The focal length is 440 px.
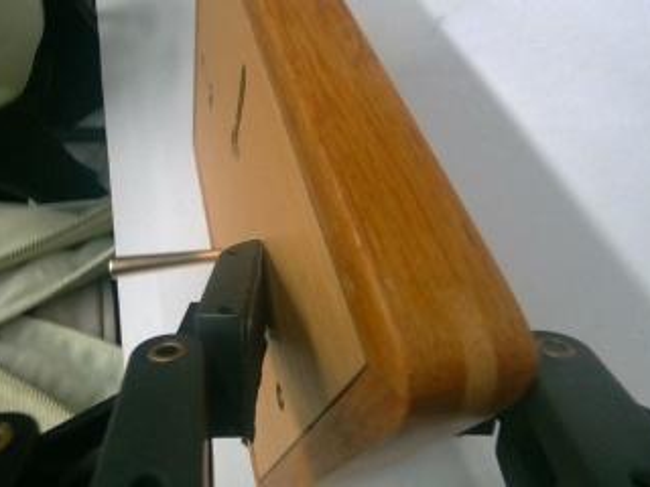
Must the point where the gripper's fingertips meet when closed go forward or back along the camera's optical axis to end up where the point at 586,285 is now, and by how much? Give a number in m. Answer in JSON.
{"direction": "forward", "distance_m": 0.024}

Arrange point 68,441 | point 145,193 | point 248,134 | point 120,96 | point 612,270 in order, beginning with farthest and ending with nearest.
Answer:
point 120,96 > point 145,193 > point 612,270 > point 248,134 > point 68,441

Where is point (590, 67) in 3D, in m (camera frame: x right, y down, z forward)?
(0.092, -0.061, 0.160)

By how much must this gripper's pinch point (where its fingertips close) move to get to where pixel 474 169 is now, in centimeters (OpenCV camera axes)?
(5.3, -3.4, 5.3)

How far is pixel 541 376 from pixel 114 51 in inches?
14.21

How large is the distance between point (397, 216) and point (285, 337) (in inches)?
1.53

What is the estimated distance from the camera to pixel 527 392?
0.064 meters

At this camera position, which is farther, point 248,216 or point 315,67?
point 248,216

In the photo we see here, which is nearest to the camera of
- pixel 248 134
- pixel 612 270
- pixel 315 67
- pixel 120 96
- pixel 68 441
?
pixel 68 441

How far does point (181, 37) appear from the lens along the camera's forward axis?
0.944 ft

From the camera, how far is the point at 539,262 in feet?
0.475

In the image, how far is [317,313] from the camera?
0.241 feet

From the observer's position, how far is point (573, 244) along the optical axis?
0.142 metres

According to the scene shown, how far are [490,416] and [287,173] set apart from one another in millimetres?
51

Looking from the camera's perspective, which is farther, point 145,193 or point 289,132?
point 145,193

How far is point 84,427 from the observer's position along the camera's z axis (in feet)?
0.203

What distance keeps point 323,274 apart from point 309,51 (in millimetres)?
45

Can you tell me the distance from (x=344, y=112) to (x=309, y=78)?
0.010 meters

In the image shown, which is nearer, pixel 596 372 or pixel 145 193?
pixel 596 372

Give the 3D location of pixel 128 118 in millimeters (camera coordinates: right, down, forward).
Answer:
(-130, -83, 282)

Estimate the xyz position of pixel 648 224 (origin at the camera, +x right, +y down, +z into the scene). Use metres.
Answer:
(0.094, -0.006, 0.135)

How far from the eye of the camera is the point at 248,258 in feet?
0.306

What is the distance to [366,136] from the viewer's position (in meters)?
0.075

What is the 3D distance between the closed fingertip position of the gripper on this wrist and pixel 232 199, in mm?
60

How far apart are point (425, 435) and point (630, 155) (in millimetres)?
126

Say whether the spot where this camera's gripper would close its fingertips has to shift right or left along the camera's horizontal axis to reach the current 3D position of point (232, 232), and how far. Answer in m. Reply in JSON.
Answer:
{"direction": "left", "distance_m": 0.035}

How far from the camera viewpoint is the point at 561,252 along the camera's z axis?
0.469 ft
